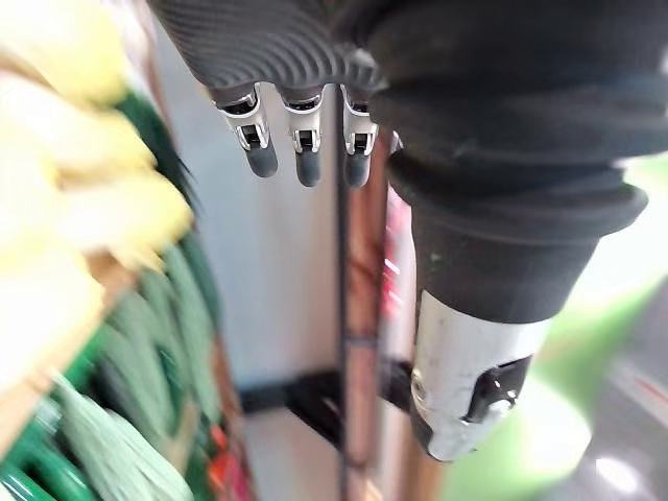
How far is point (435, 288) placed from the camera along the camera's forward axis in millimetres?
83

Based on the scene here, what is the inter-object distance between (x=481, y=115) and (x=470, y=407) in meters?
0.082

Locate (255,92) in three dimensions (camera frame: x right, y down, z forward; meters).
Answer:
(-0.039, -0.074, 0.140)

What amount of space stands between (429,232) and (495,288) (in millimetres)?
20

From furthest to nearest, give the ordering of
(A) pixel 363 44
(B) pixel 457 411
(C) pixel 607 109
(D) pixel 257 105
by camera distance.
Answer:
(D) pixel 257 105
(B) pixel 457 411
(A) pixel 363 44
(C) pixel 607 109

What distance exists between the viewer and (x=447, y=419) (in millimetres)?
100

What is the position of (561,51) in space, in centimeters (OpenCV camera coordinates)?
(3.2, -3.0, 4.6)

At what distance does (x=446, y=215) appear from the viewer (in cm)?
6.2

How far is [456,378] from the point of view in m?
0.091

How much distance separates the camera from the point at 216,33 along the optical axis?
0.257ft

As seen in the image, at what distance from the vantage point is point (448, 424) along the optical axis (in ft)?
0.330

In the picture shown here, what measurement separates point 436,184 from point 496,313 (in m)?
0.039

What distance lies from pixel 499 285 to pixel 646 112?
39mm

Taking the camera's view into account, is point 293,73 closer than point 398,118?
No

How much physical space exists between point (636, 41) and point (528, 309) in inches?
2.22

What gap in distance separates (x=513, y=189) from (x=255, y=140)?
5.45 inches

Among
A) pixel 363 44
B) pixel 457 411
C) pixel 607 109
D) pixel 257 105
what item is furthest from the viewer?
pixel 257 105

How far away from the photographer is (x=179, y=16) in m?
0.073

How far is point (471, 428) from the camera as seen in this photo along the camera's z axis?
0.324 ft

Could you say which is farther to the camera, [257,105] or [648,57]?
[257,105]

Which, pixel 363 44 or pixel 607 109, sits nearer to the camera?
pixel 607 109

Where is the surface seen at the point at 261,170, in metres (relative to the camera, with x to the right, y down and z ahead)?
(-0.046, -0.051, 0.178)

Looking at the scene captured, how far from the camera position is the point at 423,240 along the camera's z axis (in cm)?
7.7
